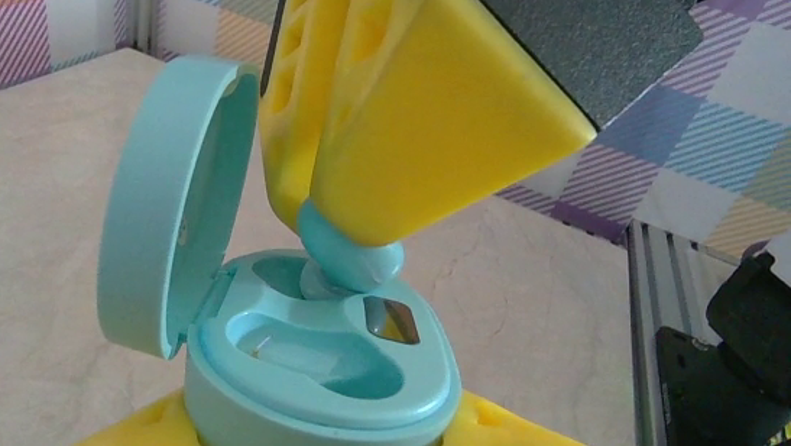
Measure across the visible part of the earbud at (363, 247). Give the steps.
True size: about 1.7 cm
Edge pixels: (305, 247), (402, 247)
Apparent size = 402 - 305 = 97 px
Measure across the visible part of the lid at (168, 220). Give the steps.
True size: about 4.1 cm
Edge pixels: (136, 350), (209, 59)
Apparent size = sqrt((209 - 136)^2 + (350 - 59)^2) = 300 px
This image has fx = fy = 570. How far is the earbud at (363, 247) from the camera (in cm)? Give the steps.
Distance from the camera = focal length * true size / apparent size = 570 * 1.7 / 97 = 10.0 cm
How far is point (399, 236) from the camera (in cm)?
9.1
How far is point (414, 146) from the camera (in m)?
0.082
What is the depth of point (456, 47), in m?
0.074
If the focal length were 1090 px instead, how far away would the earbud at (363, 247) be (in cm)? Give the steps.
Distance from the camera = focal length * true size / apparent size = 1090 * 1.7 / 97 = 19.1 cm
